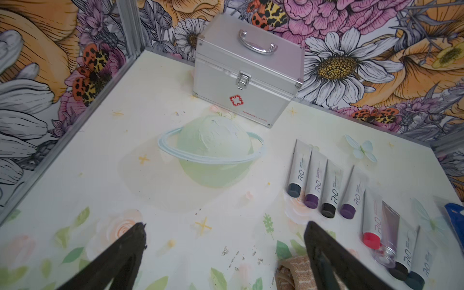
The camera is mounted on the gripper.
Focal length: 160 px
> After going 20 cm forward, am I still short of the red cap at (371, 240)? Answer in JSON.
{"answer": false}
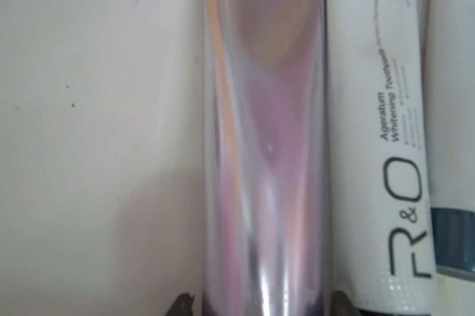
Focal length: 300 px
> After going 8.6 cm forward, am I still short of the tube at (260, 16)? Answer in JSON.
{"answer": false}
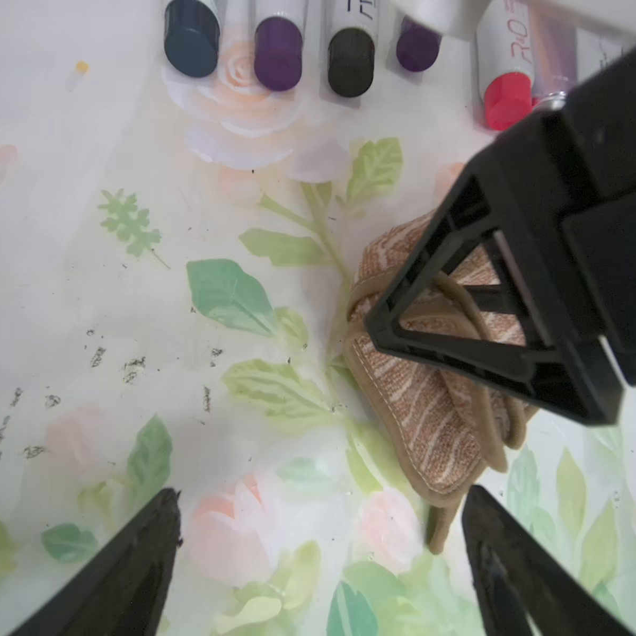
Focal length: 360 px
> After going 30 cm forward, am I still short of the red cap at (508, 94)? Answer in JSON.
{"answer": false}
